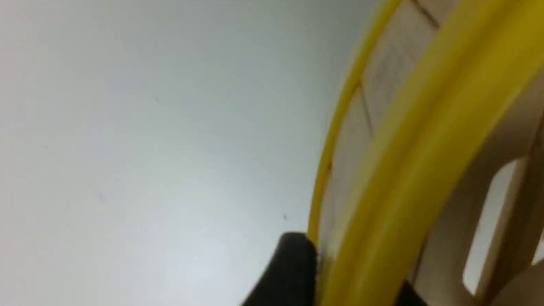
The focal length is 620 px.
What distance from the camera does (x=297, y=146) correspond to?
22.9 cm

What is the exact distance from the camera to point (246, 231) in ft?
0.771

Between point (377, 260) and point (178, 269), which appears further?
point (178, 269)

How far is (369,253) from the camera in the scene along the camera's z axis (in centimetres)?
7.3

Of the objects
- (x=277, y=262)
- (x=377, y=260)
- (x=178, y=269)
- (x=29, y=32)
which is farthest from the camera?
(x=178, y=269)

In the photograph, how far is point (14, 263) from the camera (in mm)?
232

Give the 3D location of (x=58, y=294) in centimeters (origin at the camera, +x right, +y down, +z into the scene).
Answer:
(-7.7, 5.1, 23.6)

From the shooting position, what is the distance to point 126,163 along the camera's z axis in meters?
0.227

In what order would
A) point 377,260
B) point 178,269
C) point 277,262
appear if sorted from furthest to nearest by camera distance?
point 178,269
point 277,262
point 377,260

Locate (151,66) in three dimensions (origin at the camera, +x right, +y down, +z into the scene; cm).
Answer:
(-4.2, -3.0, 22.0)

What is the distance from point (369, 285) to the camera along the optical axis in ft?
0.243

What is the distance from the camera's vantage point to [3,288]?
23.4 cm

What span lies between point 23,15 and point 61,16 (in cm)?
1.2

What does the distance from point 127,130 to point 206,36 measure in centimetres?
4.3

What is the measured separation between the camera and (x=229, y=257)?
0.777 ft

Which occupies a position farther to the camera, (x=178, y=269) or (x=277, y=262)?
(x=178, y=269)

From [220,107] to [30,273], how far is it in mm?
91

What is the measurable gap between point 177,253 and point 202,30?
8.2 centimetres

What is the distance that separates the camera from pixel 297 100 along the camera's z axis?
0.740 ft

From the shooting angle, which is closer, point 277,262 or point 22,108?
point 277,262

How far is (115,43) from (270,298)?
0.489ft

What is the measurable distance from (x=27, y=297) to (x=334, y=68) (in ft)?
0.453

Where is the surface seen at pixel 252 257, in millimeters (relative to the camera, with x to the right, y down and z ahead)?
(-7, 39, 237)
